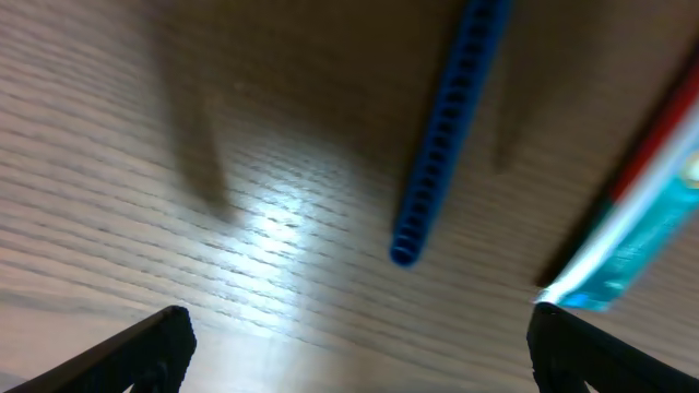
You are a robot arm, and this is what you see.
Input: aim check on the ridged blue plastic stick at 442,131, tolerance 23 millimetres
Output: No
Input: Does the TCP fall short of the ridged blue plastic stick at 442,131 after 25 millimetres along its heading?
Output: Yes
